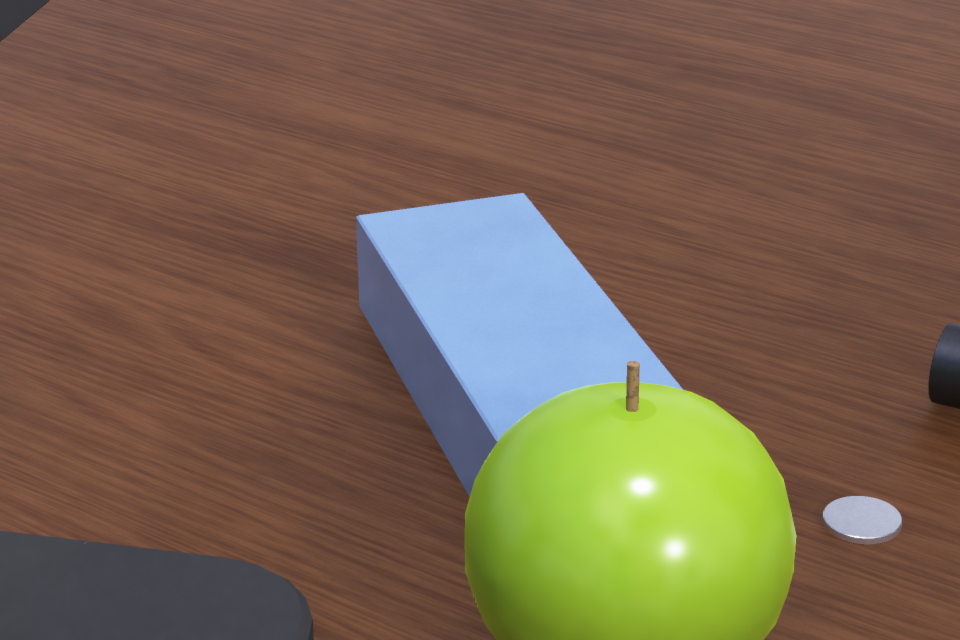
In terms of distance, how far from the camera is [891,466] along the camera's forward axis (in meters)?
0.526

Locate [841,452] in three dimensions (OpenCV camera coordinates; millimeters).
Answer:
(89, 33, 533)

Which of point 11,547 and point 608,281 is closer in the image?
point 11,547

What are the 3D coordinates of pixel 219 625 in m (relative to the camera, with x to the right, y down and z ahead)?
(-0.055, 0.064, 0.453)

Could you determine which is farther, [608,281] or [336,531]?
[608,281]

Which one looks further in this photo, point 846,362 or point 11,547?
point 846,362

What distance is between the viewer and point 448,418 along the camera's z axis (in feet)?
1.717

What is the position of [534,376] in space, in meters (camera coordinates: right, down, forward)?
(0.013, 0.013, 0.509)

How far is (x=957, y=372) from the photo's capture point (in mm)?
539

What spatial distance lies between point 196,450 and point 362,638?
9.1cm

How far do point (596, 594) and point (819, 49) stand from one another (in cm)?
41.5

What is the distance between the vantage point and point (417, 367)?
54.7cm

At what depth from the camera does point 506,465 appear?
1.403 feet

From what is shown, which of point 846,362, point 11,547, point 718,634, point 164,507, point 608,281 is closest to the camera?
point 718,634

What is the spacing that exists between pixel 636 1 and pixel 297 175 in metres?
0.202

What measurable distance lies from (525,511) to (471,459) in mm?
91

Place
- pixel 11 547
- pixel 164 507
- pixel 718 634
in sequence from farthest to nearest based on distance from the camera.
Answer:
pixel 164 507 → pixel 11 547 → pixel 718 634

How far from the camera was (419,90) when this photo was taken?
0.751 meters

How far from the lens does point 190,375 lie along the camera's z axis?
57.0 cm

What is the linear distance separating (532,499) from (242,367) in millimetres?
174

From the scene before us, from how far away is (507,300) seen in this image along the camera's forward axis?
544 mm

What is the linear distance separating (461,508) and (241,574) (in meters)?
0.064

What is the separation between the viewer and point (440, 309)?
54.0cm
